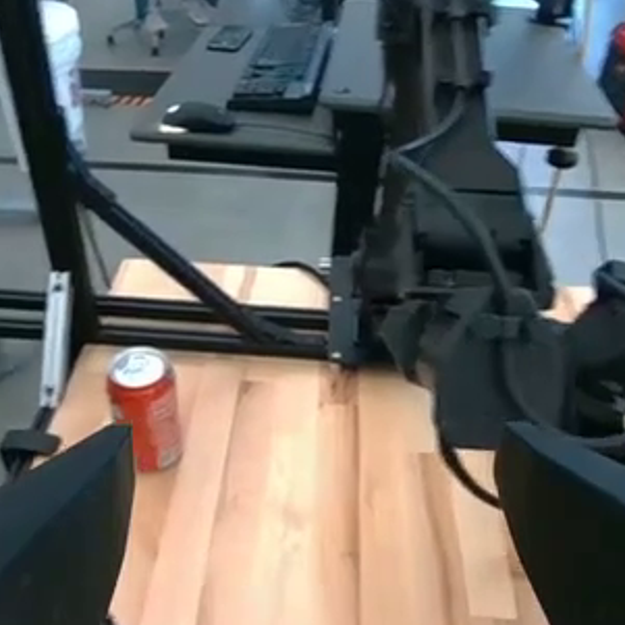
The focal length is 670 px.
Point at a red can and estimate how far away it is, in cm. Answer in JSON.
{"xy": [144, 391], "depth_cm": 61.4}
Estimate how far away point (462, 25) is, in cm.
44.6
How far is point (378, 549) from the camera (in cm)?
62.3
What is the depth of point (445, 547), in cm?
62.5
